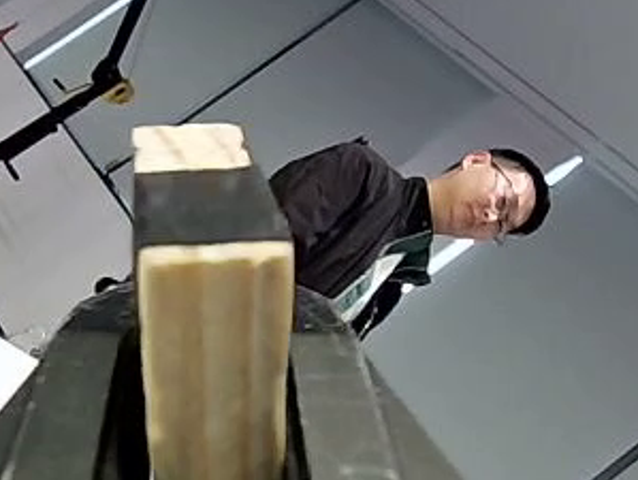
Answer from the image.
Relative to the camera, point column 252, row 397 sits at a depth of 63 mm.
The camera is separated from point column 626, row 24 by 2145 mm.
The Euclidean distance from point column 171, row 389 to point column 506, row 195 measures 1273 mm.
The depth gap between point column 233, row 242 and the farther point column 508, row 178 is 1223 mm.
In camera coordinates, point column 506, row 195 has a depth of 1279 mm.
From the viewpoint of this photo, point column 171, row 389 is 62 mm away.
